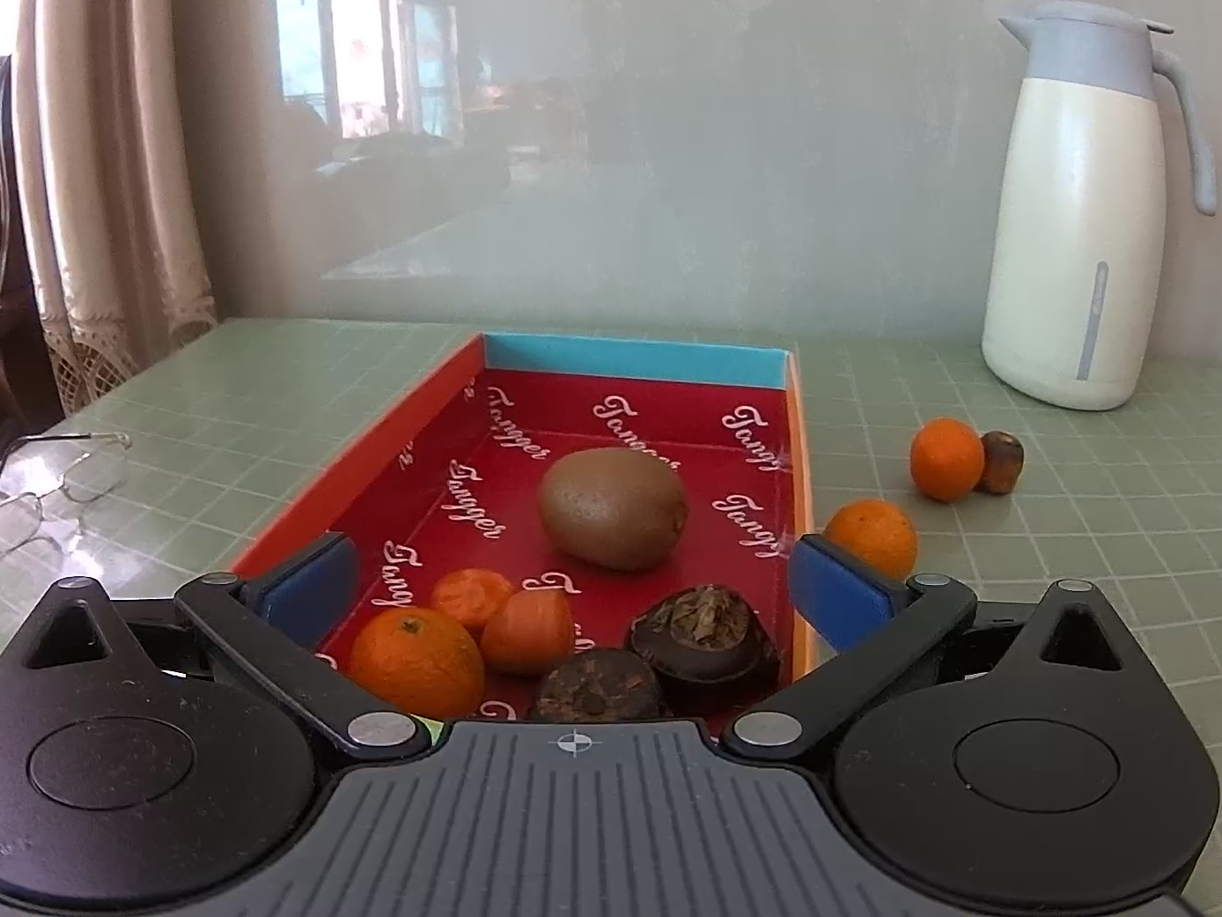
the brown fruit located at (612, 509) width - 0.06 meters
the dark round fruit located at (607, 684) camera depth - 0.17 meters
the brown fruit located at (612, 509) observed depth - 0.24 meters
